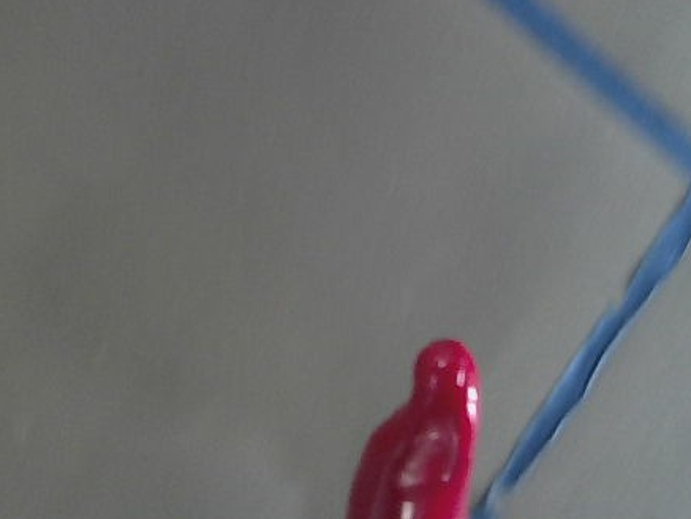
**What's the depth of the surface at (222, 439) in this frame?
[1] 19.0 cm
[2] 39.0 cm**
1

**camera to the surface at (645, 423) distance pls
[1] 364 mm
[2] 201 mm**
2

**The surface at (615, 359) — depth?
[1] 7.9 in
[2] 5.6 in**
1

